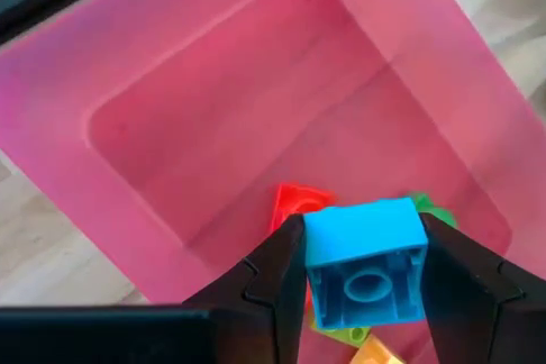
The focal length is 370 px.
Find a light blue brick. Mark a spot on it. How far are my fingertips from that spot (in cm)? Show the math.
Where the fingertips would meet: pixel (362, 228), depth: about 11.0 cm
Light blue brick: pixel (364, 262), depth: about 9.6 cm
Forward = object depth - fingertip depth = 9.6 - 11.0 = -1.4 cm
Right of the fingertips: about -0.1 cm
Down from the fingertips: about 0.7 cm
Total distance = sqrt(forward^2 + right^2 + down^2) = sqrt((-1.4)^2 + (-0.1)^2 + 0.7^2) = 1.6 cm
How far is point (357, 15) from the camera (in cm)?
22.7
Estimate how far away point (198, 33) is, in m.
0.20
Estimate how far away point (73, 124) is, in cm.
18.4
